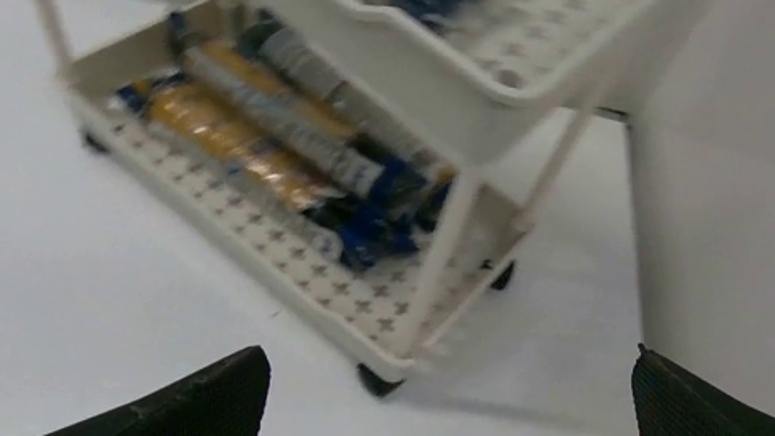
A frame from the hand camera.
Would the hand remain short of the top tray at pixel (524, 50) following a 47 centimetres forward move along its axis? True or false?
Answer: false
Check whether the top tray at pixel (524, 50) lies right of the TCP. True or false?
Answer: true
